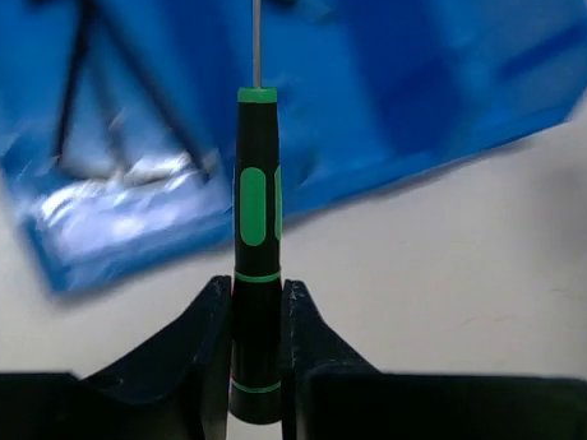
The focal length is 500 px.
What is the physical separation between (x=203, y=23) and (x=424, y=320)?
0.295m

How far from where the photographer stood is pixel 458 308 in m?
0.443

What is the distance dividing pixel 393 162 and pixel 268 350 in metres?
0.272

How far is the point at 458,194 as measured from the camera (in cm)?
45.9

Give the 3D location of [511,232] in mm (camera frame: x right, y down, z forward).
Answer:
(204, 12, 476)

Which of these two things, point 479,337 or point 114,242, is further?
point 479,337

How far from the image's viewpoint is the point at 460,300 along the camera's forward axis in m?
0.445

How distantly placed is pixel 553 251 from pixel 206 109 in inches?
14.09

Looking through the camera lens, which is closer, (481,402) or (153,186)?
(481,402)

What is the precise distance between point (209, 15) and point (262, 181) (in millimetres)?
264

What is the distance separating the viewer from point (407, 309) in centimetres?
42.4

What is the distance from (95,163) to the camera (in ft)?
1.121

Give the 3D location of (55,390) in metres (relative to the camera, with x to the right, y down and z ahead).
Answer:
(-0.017, 0.012, 0.036)

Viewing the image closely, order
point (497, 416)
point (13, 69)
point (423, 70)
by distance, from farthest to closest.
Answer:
point (423, 70) > point (13, 69) > point (497, 416)

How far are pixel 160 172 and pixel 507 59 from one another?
0.353 meters

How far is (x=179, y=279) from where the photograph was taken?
357 millimetres

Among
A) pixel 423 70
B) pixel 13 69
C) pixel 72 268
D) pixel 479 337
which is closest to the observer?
pixel 72 268

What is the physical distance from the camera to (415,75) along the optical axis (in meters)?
0.406

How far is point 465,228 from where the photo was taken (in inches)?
17.97

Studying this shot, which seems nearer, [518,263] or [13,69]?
[13,69]

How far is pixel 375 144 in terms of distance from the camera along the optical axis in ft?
1.409

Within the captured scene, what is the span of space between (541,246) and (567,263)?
0.117 feet

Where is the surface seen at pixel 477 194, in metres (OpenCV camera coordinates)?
(0.170, -0.023, 0.467)
